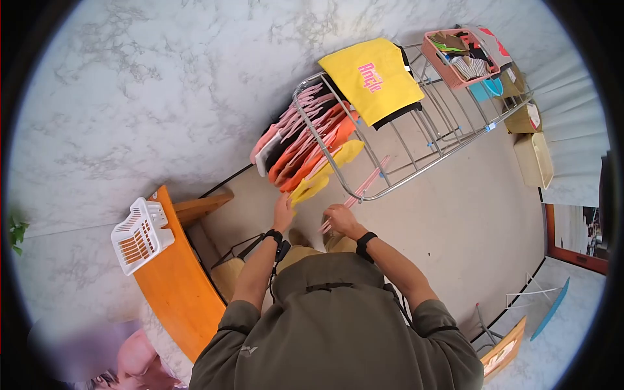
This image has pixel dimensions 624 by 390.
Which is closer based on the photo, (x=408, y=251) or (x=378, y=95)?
(x=378, y=95)

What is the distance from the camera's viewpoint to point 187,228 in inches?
54.17

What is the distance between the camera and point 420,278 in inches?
13.67

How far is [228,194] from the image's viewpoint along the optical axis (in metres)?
1.383

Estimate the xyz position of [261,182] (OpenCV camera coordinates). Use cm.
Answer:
(-38.3, -14.3, 150.3)

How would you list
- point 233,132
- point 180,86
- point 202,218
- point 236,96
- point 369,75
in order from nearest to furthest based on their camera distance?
point 180,86 < point 369,75 < point 236,96 < point 233,132 < point 202,218

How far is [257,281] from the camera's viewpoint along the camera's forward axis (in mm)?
405

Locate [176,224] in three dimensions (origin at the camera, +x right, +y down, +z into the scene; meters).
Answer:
(-0.581, 0.100, 0.713)

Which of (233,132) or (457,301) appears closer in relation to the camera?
(233,132)

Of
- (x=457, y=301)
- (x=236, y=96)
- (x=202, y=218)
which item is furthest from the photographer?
(x=457, y=301)

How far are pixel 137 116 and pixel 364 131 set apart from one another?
4.281 ft

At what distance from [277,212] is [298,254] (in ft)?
0.495

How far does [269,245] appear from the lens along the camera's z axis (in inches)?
19.76

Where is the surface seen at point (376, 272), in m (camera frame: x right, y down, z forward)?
(0.170, 0.186, 0.480)

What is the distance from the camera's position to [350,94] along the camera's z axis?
56.3 centimetres

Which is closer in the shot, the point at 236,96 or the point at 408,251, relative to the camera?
the point at 236,96

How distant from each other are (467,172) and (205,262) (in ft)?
7.243

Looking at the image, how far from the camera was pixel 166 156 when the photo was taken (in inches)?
25.64

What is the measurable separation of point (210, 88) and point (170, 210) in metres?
0.538

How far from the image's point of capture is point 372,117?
22.60 inches

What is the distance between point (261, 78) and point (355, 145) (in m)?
0.485

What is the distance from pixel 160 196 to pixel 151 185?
0.392ft

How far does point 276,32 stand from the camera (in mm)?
401
